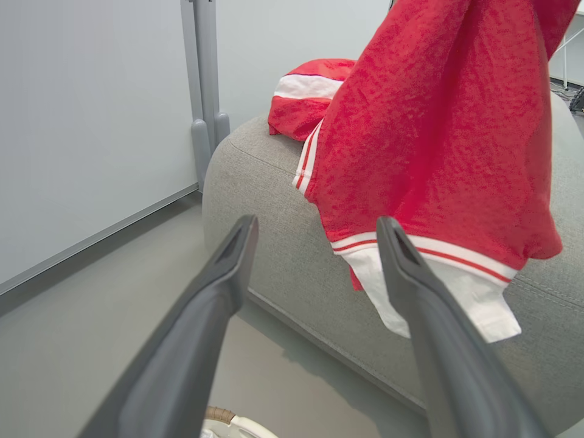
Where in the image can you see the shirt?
[435, 134]

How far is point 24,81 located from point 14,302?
38.9 centimetres

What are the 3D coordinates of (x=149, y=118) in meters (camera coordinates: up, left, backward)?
(0.192, 0.270, -0.567)

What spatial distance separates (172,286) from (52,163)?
28.9 centimetres

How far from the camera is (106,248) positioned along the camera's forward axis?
649 mm

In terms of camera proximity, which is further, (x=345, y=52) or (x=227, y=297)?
(x=345, y=52)

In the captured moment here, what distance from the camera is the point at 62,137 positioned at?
459mm

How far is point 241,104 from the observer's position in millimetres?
745

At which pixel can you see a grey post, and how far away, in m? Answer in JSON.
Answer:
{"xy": [204, 91], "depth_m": 0.644}

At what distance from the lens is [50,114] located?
433mm

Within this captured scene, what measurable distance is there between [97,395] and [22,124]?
40.2 cm

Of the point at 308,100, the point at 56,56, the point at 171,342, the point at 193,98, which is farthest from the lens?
the point at 193,98

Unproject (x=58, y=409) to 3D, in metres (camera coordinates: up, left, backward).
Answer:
(-0.268, 0.327, -0.419)

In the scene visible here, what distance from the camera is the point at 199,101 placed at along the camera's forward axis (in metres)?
0.642

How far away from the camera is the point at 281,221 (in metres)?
0.359

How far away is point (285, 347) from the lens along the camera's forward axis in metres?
0.517

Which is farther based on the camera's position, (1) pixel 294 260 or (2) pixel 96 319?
(2) pixel 96 319

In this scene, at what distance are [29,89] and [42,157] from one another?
100 mm

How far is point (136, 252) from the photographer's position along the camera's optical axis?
2.140 feet
